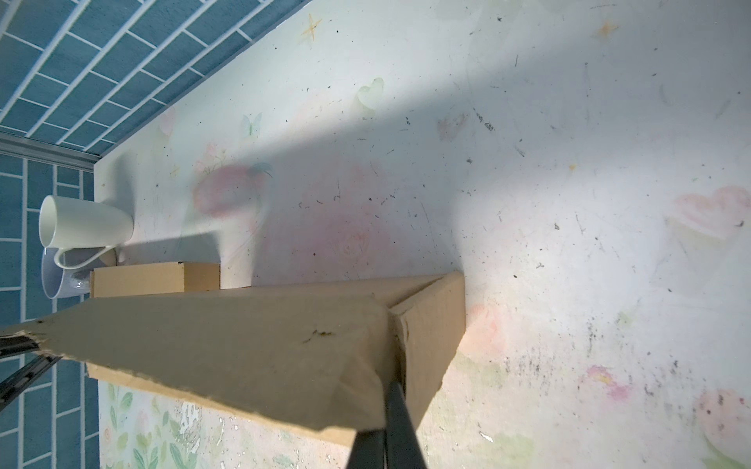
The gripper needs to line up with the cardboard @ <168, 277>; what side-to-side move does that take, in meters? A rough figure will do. Left: 0.29 m
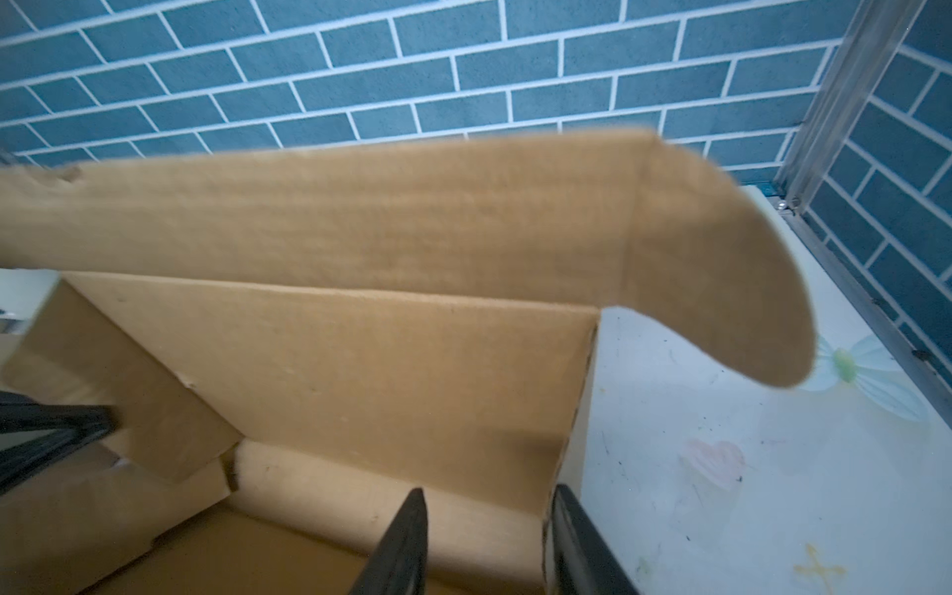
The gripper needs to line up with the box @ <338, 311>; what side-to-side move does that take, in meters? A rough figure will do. Left: 0.05 m
